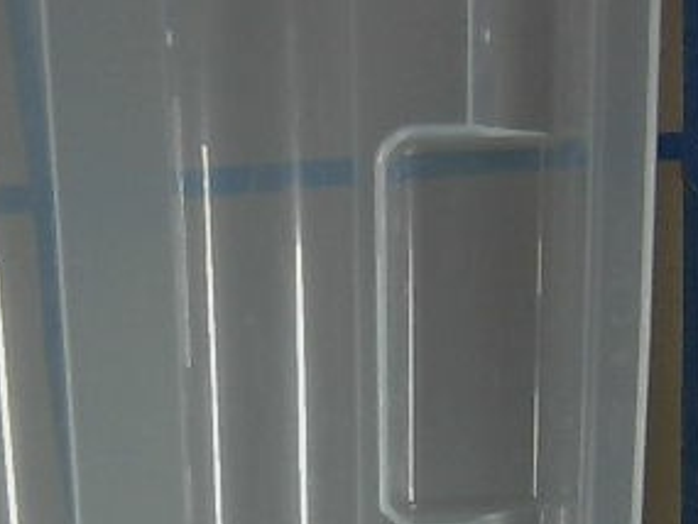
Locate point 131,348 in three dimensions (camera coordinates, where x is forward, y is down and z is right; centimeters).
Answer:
(41.9, 3.2, -8.1)

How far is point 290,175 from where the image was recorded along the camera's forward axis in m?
0.42

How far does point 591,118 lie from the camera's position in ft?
1.42

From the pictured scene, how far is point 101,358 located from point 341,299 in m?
0.09

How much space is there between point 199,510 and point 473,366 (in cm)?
11.9

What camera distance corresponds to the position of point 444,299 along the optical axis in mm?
433

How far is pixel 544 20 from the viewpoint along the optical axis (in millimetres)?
428

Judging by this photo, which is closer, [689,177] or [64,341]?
[64,341]

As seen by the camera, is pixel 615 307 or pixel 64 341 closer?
pixel 64 341

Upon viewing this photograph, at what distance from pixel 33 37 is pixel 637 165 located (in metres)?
0.22

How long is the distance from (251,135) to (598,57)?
0.427ft

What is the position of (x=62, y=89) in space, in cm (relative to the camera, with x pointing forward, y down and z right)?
(40.7, -6.1, -10.1)

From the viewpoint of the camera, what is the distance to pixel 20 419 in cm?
41.5

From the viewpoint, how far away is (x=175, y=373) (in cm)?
42.2

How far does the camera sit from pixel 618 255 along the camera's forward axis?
44.0cm

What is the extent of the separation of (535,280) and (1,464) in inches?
8.37

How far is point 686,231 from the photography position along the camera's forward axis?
0.44m

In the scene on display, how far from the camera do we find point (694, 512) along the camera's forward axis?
45.5cm

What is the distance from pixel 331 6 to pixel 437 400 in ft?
0.49

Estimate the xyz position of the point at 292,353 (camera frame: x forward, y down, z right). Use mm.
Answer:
(427, 34, -21)
